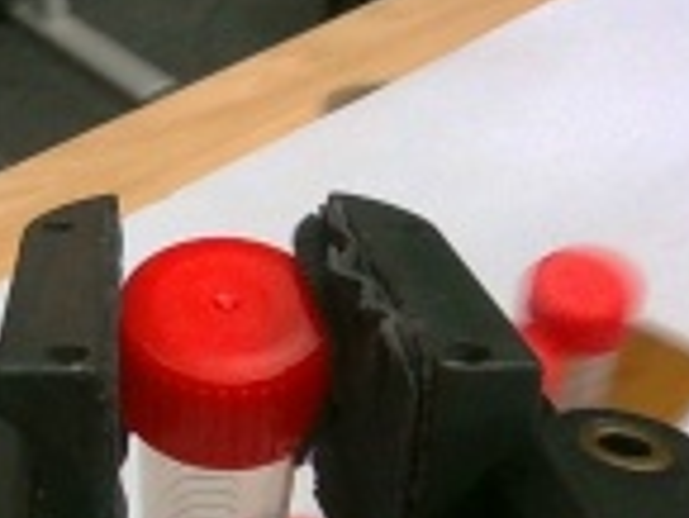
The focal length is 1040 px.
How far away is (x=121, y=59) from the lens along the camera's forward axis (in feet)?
5.837

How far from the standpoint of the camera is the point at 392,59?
609mm

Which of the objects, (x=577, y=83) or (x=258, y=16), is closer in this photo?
(x=577, y=83)

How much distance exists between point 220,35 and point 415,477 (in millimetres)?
1907

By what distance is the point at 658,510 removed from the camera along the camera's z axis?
6.9 centimetres

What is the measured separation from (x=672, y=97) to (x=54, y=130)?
1264 mm

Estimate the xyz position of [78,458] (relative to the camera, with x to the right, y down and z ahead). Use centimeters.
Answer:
(-2.0, 1.5, 7.4)

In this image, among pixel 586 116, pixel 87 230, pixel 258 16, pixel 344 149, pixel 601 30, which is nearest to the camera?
pixel 87 230

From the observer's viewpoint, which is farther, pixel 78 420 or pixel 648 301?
pixel 648 301

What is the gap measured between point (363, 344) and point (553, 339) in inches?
5.47

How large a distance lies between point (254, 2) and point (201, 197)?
1646mm

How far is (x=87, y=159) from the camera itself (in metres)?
0.517

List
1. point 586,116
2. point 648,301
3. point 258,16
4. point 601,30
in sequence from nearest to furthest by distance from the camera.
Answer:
1. point 648,301
2. point 586,116
3. point 601,30
4. point 258,16

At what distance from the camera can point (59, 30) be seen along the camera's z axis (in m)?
1.850

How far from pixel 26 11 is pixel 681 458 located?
78.67 inches

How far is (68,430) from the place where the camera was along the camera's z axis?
0.240 feet

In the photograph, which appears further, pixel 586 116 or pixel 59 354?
pixel 586 116

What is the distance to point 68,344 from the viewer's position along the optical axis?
0.246ft

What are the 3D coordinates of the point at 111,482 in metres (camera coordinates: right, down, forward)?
(-0.017, 0.017, 0.076)

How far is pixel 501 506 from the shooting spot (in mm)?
79

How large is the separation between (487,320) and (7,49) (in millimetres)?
1930

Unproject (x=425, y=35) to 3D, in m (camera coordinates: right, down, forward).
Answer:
(0.044, -0.133, 0.635)

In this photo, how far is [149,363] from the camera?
82 millimetres
